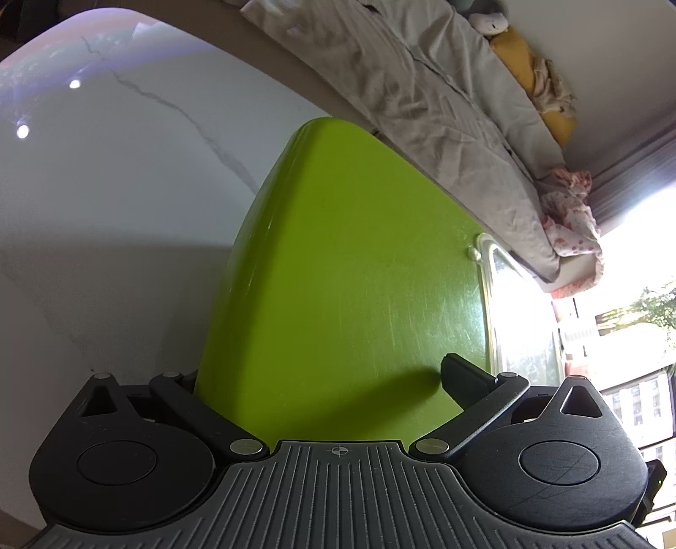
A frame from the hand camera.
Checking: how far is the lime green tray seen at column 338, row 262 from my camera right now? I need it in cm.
13.6 centimeters
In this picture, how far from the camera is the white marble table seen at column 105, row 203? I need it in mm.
205 millimeters
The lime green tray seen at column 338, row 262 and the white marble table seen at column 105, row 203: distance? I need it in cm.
21.2 centimeters
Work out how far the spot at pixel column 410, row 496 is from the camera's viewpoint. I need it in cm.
4.7 centimeters
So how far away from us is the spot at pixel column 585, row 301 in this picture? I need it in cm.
243.8 centimeters
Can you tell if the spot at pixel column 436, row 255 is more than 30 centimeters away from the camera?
nope
